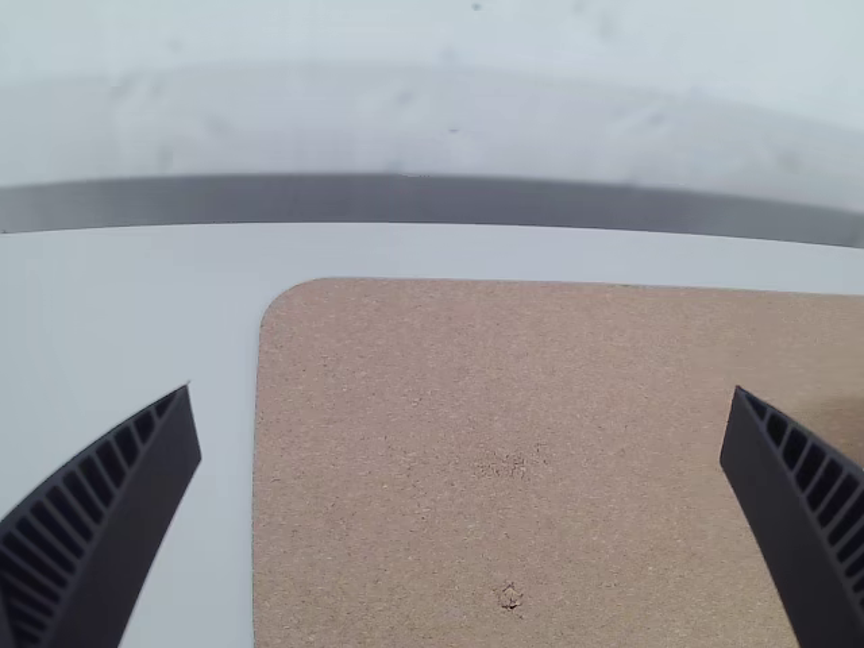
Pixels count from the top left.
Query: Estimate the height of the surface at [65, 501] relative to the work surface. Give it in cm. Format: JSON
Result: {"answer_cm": 24.7}
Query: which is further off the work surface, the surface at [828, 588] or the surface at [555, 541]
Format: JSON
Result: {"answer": "surface at [828, 588]"}
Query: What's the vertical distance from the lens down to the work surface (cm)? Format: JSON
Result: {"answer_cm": 33.9}
